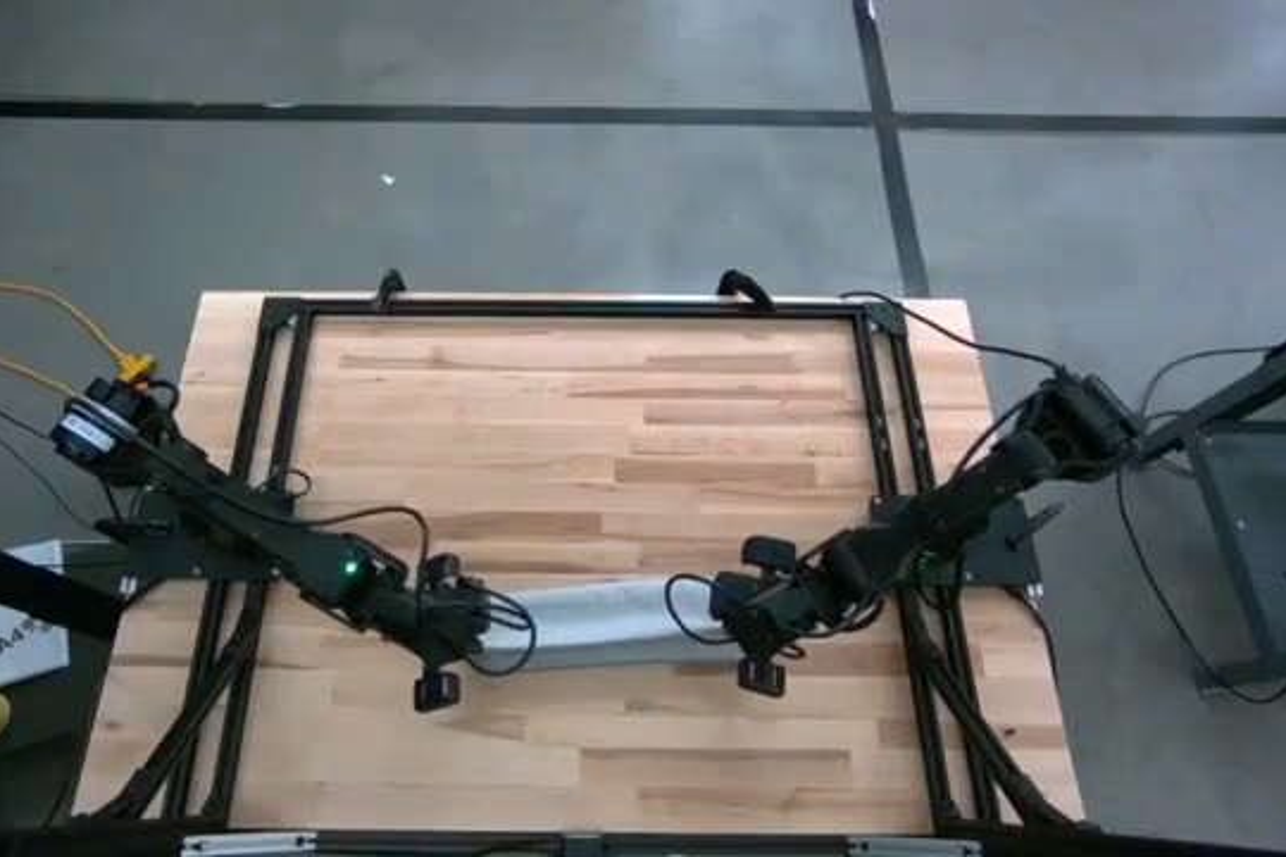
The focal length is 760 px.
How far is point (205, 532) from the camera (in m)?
0.881
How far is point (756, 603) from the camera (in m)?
0.771
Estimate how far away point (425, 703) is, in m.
0.817
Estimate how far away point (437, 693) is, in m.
0.814
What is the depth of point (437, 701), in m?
0.811
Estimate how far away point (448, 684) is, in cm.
82.0
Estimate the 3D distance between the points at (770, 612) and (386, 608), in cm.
37.8
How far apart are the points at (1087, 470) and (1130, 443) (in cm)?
5.2
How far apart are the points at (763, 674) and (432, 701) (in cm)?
36.8
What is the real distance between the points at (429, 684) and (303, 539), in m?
0.222
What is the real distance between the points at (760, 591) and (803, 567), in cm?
8.9
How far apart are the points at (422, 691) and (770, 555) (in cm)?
43.9
